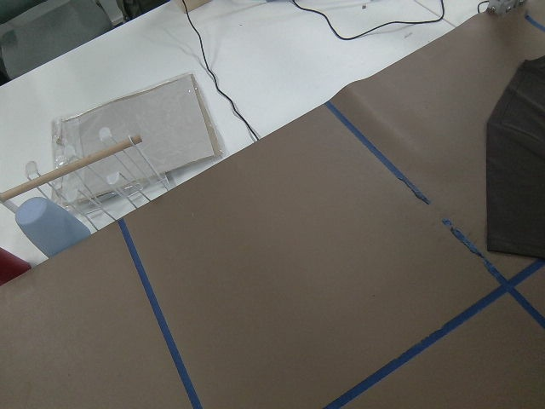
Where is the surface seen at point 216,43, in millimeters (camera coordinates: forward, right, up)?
(998, -142, 413)

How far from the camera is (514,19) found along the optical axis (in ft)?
2.364

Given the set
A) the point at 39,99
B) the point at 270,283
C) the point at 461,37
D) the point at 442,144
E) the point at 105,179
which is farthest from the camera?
the point at 39,99

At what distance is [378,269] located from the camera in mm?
530

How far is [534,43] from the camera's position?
0.684 meters

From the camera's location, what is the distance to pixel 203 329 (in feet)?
1.740

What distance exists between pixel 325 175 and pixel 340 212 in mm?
71

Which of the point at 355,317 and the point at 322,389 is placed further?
the point at 355,317

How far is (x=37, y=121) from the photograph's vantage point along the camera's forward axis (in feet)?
3.140

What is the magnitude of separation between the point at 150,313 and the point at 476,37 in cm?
72.3

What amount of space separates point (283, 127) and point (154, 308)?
1.178 feet

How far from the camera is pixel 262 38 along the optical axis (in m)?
0.978

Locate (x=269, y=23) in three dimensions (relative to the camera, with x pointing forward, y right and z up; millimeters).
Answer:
(1004, -9, 465)

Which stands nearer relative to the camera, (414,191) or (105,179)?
(414,191)

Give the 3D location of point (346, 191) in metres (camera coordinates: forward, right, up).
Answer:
(0.599, 0.111, 0.023)

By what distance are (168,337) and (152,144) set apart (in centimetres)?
45.8

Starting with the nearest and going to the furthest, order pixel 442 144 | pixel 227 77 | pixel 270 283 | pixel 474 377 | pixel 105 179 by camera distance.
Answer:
pixel 474 377
pixel 270 283
pixel 442 144
pixel 105 179
pixel 227 77

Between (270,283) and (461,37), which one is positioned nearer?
(270,283)

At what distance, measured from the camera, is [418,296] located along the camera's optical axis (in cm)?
50.4

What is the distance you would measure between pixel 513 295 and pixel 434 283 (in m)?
0.092

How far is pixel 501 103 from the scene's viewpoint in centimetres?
63.2

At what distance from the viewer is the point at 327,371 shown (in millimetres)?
479

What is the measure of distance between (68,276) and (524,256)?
644 mm
